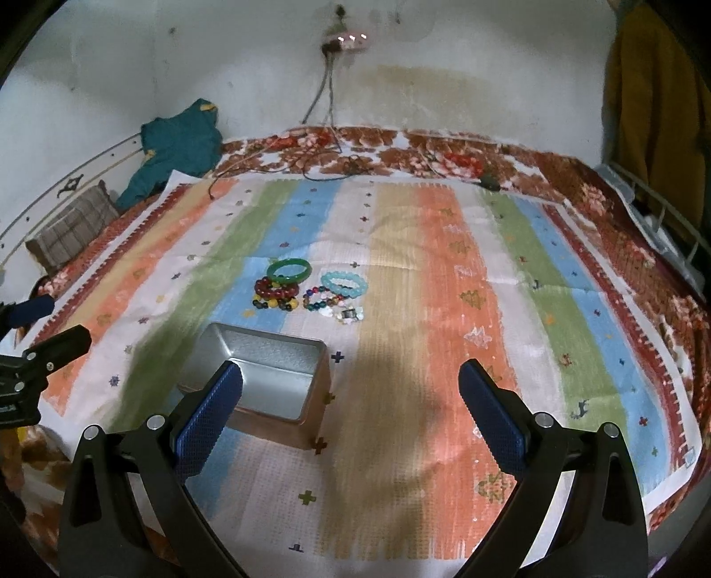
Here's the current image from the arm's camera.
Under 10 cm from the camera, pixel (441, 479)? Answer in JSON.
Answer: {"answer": false}
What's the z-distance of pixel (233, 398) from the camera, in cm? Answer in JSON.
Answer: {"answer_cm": 9.8}
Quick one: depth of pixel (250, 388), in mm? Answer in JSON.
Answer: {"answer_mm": 289}
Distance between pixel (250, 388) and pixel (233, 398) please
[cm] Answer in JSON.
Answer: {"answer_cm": 21.7}
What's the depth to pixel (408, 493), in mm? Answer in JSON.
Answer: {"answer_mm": 200}
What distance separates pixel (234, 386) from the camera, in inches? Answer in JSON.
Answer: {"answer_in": 3.9}
